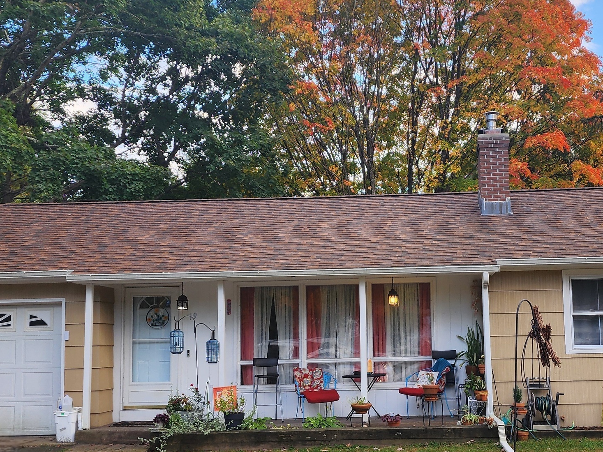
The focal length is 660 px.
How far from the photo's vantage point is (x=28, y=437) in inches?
448

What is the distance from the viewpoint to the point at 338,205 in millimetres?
13795

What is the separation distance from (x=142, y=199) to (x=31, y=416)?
9.05 m

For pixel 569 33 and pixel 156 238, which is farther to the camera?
pixel 569 33

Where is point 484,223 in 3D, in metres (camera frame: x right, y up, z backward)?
(3.42, 0.04, -11.88)

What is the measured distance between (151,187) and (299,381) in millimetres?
10959

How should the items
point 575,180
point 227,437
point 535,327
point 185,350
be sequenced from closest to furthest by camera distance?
point 535,327
point 227,437
point 185,350
point 575,180

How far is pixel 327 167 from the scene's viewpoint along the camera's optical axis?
2277 cm

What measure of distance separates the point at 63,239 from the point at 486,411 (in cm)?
819

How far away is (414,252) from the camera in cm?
1092

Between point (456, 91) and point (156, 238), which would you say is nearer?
point (156, 238)

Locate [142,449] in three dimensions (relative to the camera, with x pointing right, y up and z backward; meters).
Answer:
(-2.37, -3.40, -10.11)

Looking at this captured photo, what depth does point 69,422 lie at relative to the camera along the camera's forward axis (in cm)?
1085

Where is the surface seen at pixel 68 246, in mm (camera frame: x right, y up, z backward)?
(-4083, -408, -12376)

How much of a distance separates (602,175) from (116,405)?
50.7 feet

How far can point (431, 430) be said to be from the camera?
9465mm

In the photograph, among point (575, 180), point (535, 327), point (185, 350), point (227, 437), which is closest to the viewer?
point (535, 327)

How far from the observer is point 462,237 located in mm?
11406

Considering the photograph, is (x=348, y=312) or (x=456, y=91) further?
(x=456, y=91)

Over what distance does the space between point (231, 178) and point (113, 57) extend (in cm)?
552

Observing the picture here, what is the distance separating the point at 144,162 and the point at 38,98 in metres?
3.72

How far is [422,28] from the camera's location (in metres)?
21.3

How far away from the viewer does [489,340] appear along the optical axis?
1012 centimetres
